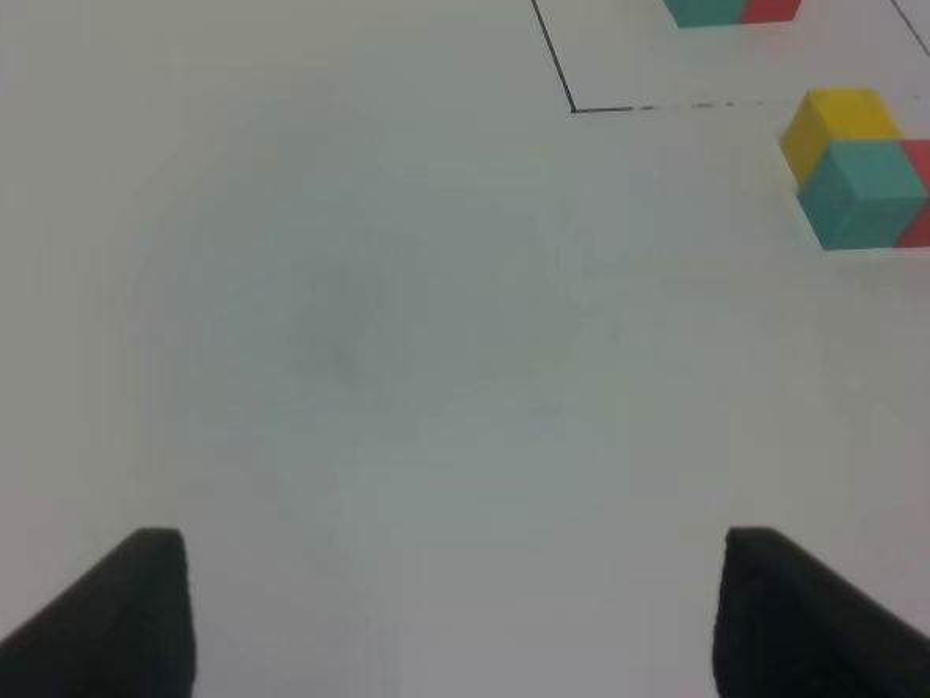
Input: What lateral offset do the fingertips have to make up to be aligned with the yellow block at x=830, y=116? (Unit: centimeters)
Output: 19.9cm to the right.
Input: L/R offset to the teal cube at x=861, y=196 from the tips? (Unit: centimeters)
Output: 20.1cm to the right.
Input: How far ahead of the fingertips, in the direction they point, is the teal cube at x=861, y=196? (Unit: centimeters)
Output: 34.2cm.
